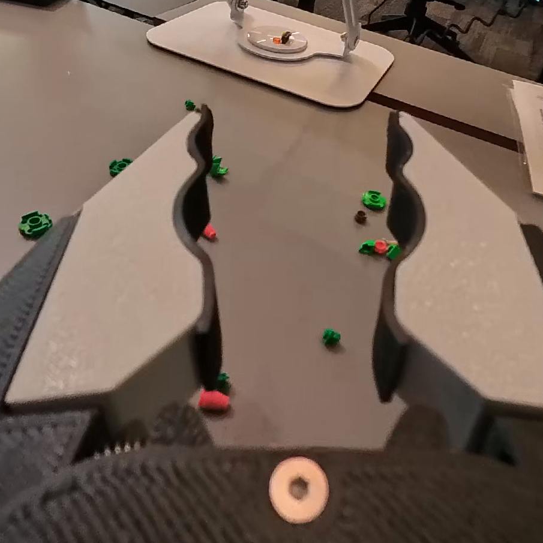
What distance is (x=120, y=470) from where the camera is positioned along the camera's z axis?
0.059 m

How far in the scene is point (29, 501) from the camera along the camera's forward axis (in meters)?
0.058

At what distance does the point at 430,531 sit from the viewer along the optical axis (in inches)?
2.11

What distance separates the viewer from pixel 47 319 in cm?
7.8

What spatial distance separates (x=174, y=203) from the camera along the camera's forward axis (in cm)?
9.6

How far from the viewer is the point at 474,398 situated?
0.067m

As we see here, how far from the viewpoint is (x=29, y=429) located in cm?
6.7

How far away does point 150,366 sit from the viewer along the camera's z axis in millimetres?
72

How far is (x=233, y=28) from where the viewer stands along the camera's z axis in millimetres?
472
